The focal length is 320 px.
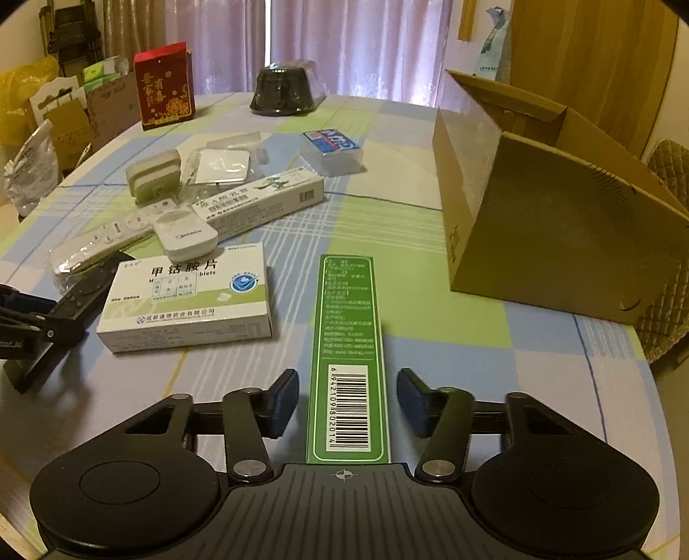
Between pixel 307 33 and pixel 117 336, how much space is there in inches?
61.64

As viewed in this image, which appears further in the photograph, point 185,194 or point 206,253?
point 185,194

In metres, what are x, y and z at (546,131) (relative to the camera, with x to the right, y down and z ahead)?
(0.322, -0.264, 0.387)

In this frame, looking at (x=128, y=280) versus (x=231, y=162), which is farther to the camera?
(x=231, y=162)

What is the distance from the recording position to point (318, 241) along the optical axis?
275 millimetres

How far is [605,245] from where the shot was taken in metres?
0.177

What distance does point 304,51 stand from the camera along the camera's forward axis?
1183 millimetres

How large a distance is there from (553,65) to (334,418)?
2.726ft

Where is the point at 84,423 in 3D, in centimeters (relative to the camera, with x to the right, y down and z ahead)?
(-16.6, 8.0, 14.5)

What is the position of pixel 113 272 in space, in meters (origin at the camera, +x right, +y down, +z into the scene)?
(-0.188, -0.021, 0.215)

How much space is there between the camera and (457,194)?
0.843 feet

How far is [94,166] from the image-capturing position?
39.2 cm

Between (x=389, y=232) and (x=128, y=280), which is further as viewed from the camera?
(x=389, y=232)

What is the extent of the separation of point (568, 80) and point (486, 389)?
2.531 feet

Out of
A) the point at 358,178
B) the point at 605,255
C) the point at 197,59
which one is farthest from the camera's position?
the point at 197,59

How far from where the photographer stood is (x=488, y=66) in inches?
16.08

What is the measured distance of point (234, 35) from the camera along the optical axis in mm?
1098

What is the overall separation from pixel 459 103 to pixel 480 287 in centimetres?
18.4

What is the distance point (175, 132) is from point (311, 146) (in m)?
0.309

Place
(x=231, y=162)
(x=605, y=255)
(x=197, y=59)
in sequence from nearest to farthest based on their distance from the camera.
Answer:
(x=605, y=255)
(x=231, y=162)
(x=197, y=59)

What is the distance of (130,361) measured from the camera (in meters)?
0.181

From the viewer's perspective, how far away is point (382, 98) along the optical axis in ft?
4.319

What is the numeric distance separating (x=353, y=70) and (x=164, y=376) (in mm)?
1547
